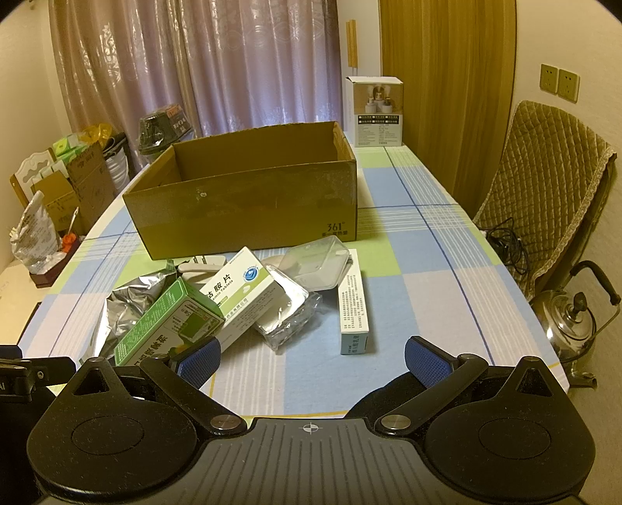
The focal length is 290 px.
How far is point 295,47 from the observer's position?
44.73 inches

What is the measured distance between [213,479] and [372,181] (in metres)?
0.574

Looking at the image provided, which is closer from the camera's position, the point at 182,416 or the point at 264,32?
the point at 182,416

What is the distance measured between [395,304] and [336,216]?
14.1cm

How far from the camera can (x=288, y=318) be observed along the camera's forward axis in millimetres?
289

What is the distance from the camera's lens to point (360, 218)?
1.513 ft

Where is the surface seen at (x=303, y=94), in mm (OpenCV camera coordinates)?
(-48, -921, 1347)

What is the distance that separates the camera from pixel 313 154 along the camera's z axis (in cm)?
53.2

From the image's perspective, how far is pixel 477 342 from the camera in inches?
10.73

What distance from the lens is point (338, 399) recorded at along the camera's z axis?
247 mm

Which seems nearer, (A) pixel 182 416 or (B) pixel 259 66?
(A) pixel 182 416

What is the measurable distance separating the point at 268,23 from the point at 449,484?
169.5 cm

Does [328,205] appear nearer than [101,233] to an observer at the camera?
Yes

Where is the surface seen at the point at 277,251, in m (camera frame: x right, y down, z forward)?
(-0.049, -0.021, 0.406)

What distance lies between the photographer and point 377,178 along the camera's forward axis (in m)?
0.564

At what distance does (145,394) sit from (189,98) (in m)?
1.737

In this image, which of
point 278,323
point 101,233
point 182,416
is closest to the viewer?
point 182,416

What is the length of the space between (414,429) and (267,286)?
0.237 meters

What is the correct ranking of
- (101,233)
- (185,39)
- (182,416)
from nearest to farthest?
1. (182,416)
2. (101,233)
3. (185,39)

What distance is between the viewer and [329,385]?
258 millimetres

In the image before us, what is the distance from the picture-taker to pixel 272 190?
34.7 centimetres

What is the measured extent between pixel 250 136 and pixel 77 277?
16.84 inches

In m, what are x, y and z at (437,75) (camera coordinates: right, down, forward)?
(0.373, -0.566, 0.654)
